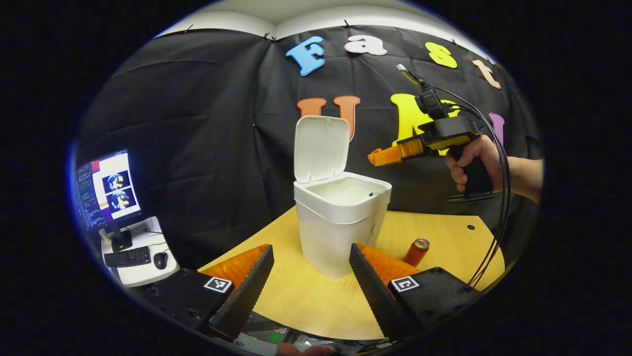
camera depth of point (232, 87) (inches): 24.0
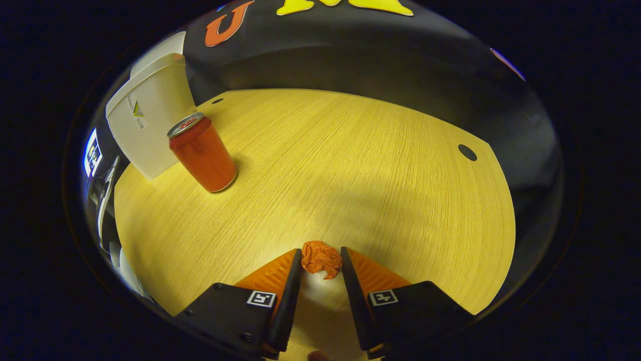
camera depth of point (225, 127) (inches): 12.5
